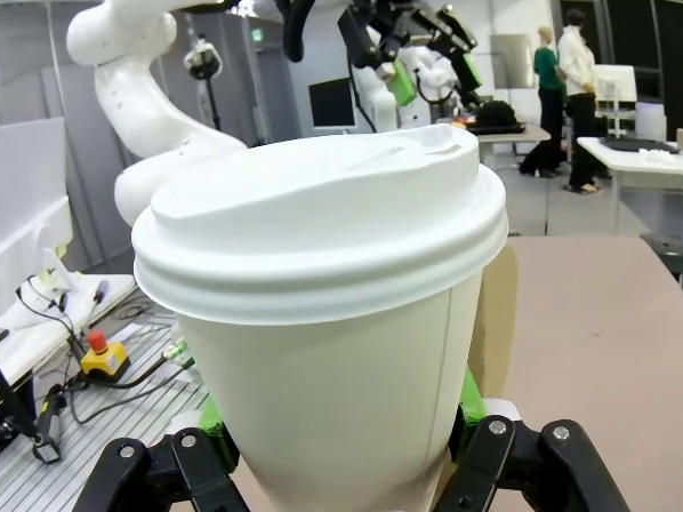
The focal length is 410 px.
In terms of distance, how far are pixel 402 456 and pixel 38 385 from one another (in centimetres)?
107.4

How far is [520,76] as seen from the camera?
5.322 meters

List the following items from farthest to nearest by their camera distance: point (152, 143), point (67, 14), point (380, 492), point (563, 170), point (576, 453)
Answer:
point (563, 170) > point (67, 14) > point (152, 143) > point (380, 492) > point (576, 453)

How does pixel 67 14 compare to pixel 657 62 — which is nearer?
pixel 67 14

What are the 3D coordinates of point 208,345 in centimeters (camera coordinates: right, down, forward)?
(-2.7, 1.8, 7.9)

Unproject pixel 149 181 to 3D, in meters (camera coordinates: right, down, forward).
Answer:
(-0.280, -0.110, 0.558)

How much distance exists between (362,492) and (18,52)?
3.419 m

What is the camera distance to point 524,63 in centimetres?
522.3

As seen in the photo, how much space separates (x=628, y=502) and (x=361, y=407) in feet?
1.009

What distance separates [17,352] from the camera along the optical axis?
0.665 metres

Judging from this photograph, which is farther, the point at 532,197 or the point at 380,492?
the point at 532,197

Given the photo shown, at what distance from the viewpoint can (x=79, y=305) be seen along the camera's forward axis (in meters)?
0.820

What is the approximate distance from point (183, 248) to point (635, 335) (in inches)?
20.33

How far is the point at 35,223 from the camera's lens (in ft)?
2.591

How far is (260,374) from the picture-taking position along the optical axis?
7.8 cm

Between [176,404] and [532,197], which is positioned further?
[532,197]

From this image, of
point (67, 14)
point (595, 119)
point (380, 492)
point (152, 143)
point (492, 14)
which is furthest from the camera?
point (492, 14)

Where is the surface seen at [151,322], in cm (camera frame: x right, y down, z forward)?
(-46.8, 16.3, 94.5)

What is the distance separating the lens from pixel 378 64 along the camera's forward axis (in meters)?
0.345

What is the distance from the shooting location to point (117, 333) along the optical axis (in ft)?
3.036

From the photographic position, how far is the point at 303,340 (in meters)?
0.072

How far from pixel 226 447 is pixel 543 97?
470.1cm

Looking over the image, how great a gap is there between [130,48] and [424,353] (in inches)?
29.27
